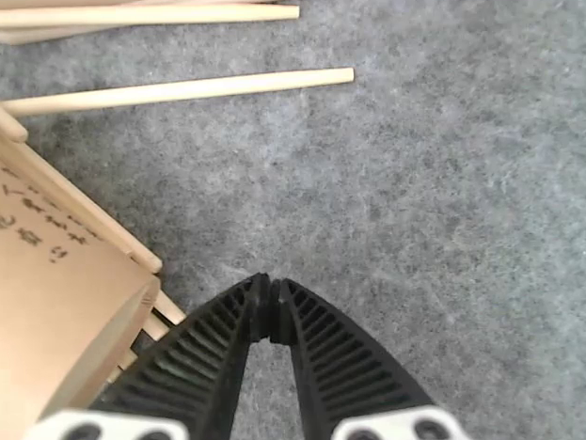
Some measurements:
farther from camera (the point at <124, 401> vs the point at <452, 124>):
The point at <452, 124>.
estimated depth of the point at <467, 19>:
144 millimeters.
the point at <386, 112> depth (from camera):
143 millimeters.
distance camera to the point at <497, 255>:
134 millimeters.
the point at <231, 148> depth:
146 millimeters.
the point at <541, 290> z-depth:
132 millimeters.
